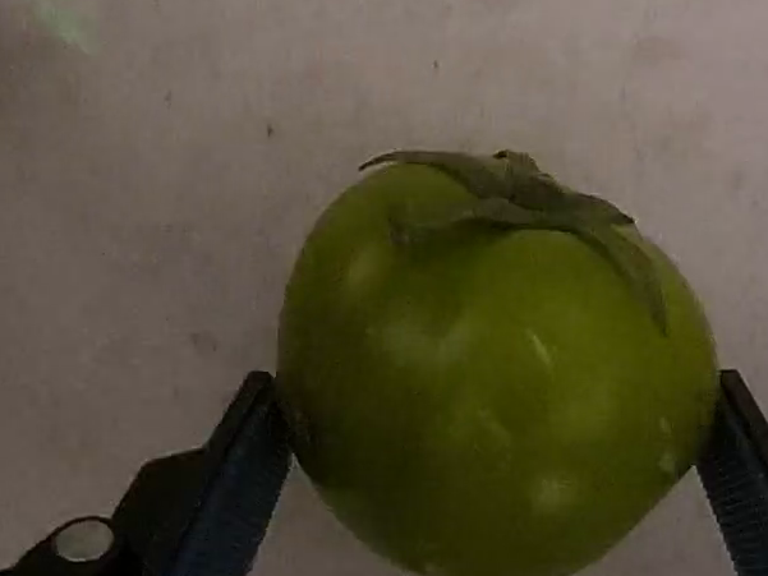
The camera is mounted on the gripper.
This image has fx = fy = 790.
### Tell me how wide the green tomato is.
around 2.3 inches

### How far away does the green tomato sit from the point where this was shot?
around 3.4 inches

